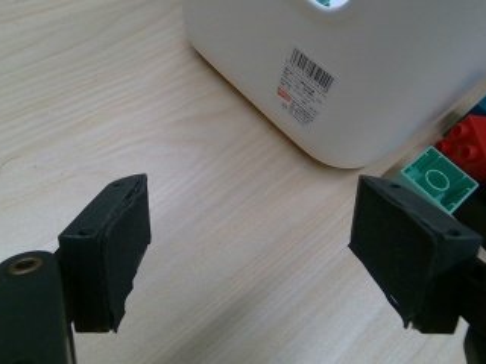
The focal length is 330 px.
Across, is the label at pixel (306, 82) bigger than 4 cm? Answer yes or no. no
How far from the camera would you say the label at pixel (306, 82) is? around 0.156 m
